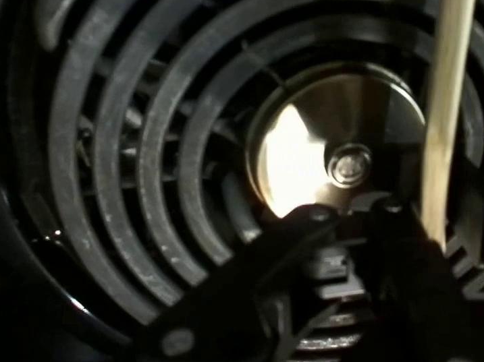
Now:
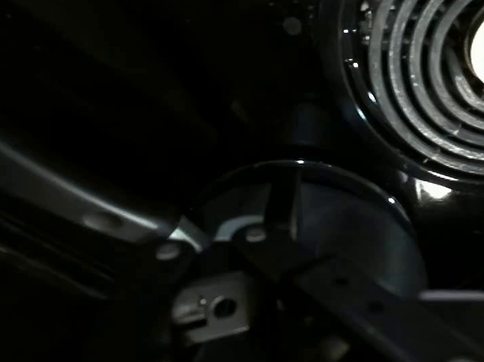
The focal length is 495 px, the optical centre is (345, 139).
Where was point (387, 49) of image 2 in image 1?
[97, 211]
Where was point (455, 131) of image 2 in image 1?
hidden
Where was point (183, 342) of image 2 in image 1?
on the gripper
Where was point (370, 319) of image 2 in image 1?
on the gripper
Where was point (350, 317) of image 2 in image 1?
on the gripper
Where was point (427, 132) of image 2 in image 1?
hidden
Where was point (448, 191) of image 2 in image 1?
out of view
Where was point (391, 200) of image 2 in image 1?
out of view
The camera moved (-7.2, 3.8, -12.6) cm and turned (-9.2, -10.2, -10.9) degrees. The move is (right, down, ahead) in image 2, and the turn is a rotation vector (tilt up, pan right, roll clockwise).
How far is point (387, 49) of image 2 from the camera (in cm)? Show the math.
Match in image 1: (97, 211)
Lens distortion: small
Corrected for the turn = (97, 211) rotated by (9.2, 10.2, 10.9) degrees = (198, 92)
Parallax in x = 198 - 387 = -189 px
Pixels from centre = 198 - 345 = -147 px
Depth = (focal length · move right - pixels from centre · move ahead) / parallax = (495 · (-7.2) - (-147) · (-12.6)) / (-189) = (-3564 - 1852.2) / (-189) = -5416.2 / (-189) = 28.7 cm
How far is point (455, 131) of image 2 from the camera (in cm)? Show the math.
Match in image 1: hidden, so can't triangulate
Depth by eye ≈ 31.9 cm
